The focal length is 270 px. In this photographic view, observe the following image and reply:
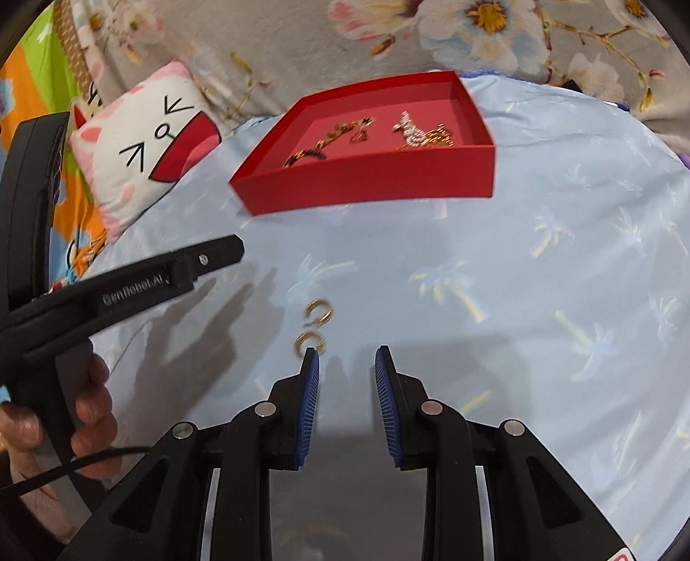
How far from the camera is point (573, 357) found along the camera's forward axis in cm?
10.4

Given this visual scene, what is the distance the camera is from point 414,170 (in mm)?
194

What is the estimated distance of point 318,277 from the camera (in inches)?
7.55

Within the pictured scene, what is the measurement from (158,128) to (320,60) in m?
0.354

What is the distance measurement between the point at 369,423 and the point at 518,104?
15.78 inches

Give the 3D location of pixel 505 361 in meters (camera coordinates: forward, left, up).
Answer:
(0.119, -0.082, -0.040)

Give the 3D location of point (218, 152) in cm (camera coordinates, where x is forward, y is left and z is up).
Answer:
(45.8, 24.8, 25.3)

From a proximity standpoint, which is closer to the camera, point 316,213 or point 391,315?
point 391,315

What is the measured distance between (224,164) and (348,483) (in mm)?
484

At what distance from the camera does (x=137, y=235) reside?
0.391 metres

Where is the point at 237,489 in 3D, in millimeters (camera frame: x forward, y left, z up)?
(44, 24, -46)

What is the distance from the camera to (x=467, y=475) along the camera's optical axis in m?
0.048

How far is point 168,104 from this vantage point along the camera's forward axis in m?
0.410

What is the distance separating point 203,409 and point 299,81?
22.66 inches

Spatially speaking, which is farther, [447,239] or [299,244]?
[299,244]

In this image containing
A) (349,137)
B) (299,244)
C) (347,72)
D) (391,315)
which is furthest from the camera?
(347,72)

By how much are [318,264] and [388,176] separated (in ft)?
0.290

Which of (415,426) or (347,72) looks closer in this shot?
(415,426)

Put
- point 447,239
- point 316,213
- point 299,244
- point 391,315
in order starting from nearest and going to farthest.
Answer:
1. point 391,315
2. point 447,239
3. point 299,244
4. point 316,213

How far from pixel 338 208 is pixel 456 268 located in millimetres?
120

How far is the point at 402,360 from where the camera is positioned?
13.7 centimetres

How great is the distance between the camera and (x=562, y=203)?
0.556ft

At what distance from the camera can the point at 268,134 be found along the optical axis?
29.8cm
